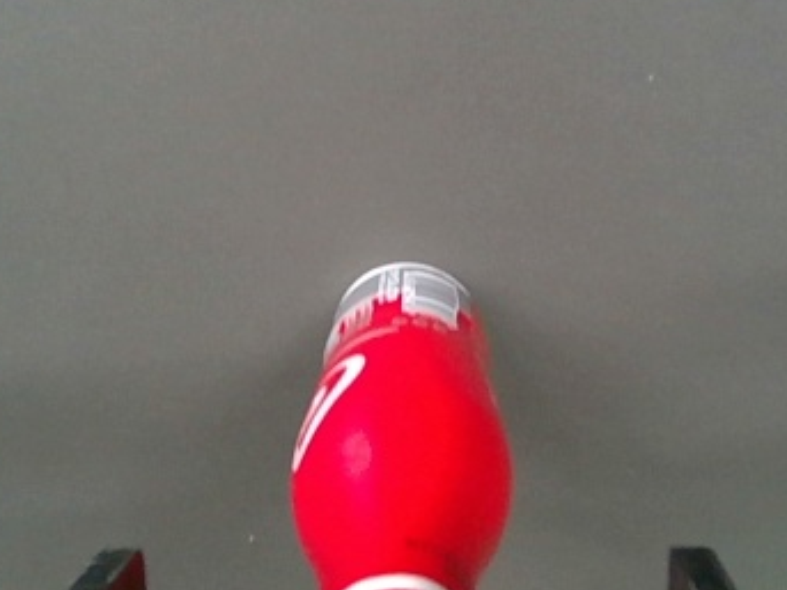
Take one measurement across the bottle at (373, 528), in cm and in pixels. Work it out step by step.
Real size ≈ 4.2 cm
Opposite edges: (295, 521), (498, 541)
Apparent size = √((498 - 295)² + (541 - 521)²) = 204 px
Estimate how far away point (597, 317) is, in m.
0.31
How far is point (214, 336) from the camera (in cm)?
30.3
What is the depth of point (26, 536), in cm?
31.7
